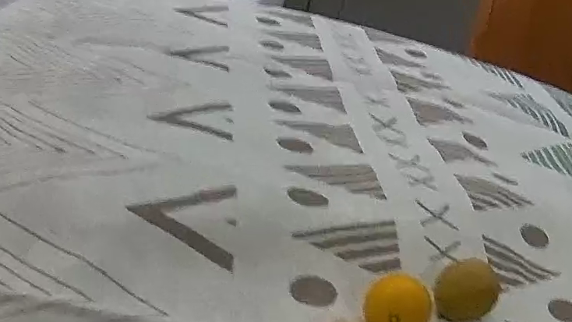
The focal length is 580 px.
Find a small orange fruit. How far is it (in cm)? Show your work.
Pixel: (397, 306)
Edge pixels: (368, 290), (428, 320)
Span in pixels = sqrt((428 - 368)^2 + (320 - 290)^2) = 67 px
Physical span: about 2.5 cm
Depth = focal length * physical span / span in pixels = 580 * 2.5 / 67 = 21.6 cm
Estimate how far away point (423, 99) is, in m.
0.374
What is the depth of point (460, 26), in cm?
160.6
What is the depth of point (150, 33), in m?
0.362
